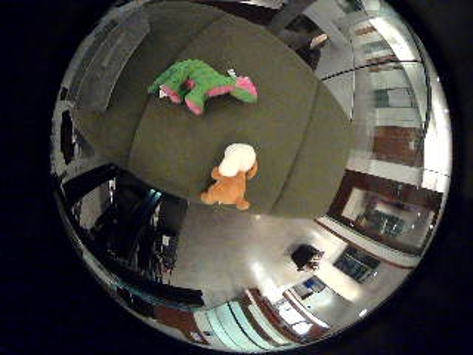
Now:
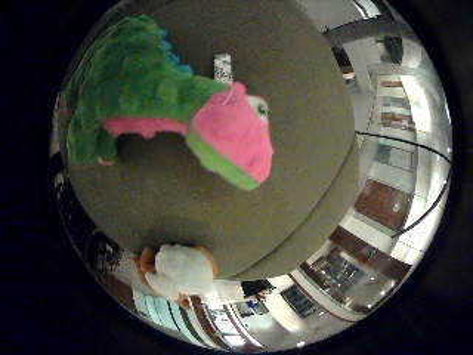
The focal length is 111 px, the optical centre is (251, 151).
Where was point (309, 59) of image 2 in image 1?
[262, 53]
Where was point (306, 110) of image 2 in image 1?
[269, 77]
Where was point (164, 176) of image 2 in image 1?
[222, 115]
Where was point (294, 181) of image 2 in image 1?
[279, 110]
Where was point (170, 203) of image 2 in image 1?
[226, 127]
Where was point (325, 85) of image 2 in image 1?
[276, 61]
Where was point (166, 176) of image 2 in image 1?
[223, 115]
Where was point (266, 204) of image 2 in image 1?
[269, 124]
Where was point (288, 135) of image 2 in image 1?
[265, 89]
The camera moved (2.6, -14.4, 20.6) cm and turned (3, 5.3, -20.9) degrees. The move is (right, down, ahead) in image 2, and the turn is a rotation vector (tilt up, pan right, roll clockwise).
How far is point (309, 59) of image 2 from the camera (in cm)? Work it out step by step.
Match in image 1: (262, 53)
Lens distortion: too large to triangulate
Depth by eye ≈ 15.8 cm
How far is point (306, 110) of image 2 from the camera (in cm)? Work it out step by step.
Match in image 1: (269, 77)
Lens distortion: too large to triangulate
Depth by eye ≈ 17.4 cm
